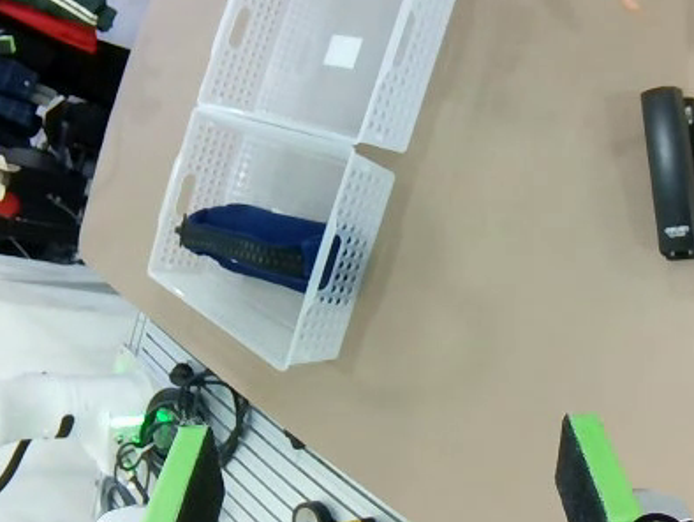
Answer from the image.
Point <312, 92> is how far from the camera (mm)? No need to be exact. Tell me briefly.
Point <312, 92> appears at a camera distance of 708mm.
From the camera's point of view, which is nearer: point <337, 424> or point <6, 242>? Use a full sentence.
In this photo, of point <337, 424> and point <6, 242>, the one closer to the camera is point <337, 424>.
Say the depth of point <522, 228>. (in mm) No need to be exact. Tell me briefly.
Point <522, 228> lies at roughly 509mm from the camera.
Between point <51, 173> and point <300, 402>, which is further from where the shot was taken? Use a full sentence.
Out of point <300, 402> and point <51, 173>, the one further from the camera is point <51, 173>.
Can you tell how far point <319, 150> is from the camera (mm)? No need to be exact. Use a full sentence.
From where the picture was taken, point <319, 150> is about 663mm away.
